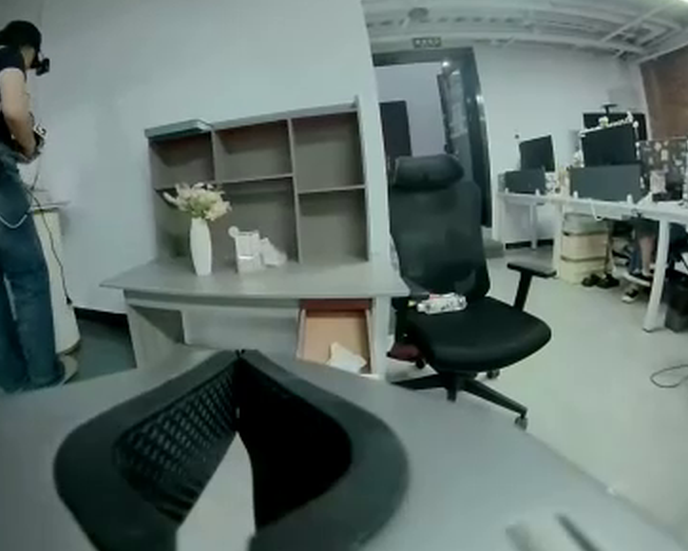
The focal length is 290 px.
Q1. How big is the depth gap between the spot at <477, 200> and the spot at <280, 65>, in millimetres? Format: JSON
A1. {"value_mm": 494}

Q2. Who is nearer to the camera, the spot at <158, 69> or the wad located at <346, 358>? Format: JSON
A2. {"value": "wad located at <346, 358>"}

Q3. The spot at <350, 84> is how far from the camera, in millimetres? Format: JSON
A3. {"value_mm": 1012}

Q4. Out of the spot at <438, 217> and the spot at <179, 168>, which one is the farther away? Format: JSON
A4. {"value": "spot at <438, 217>"}

Q5. Is the spot at <227, 257> at less than 3000mm from the camera? Format: JSON
A5. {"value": true}

Q6. Using depth, how far is the wad located at <346, 358> from the spot at <477, 200>, in millimetres? Format: JSON
A6. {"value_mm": 1105}

Q7. What is the direct line distance between the spot at <158, 69> and the spot at <280, 65>, in millimetres? Format: JSON
A7. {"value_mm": 613}

